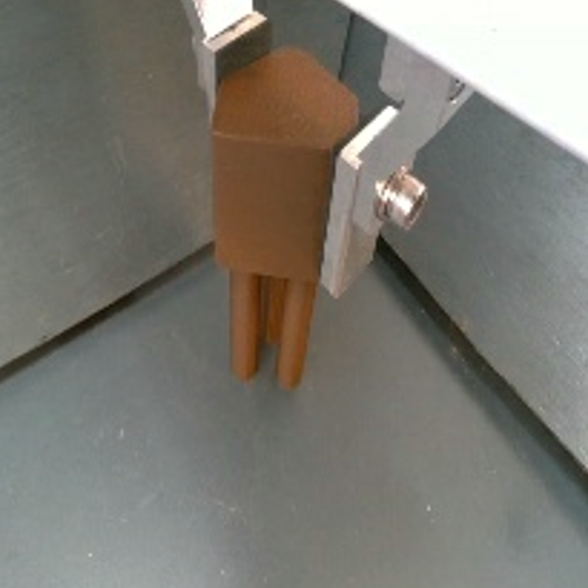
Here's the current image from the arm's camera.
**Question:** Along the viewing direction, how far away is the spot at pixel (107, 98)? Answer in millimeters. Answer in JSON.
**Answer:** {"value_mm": 192}

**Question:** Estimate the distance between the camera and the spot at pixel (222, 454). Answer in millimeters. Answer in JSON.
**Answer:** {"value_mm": 181}

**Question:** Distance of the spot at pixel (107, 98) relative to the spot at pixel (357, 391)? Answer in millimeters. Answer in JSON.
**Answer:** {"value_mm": 147}

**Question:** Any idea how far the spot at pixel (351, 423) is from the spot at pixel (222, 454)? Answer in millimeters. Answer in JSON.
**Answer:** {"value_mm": 56}

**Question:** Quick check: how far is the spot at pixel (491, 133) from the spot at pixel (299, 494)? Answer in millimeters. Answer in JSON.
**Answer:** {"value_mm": 150}

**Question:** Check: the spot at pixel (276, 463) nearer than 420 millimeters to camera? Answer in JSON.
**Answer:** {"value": true}

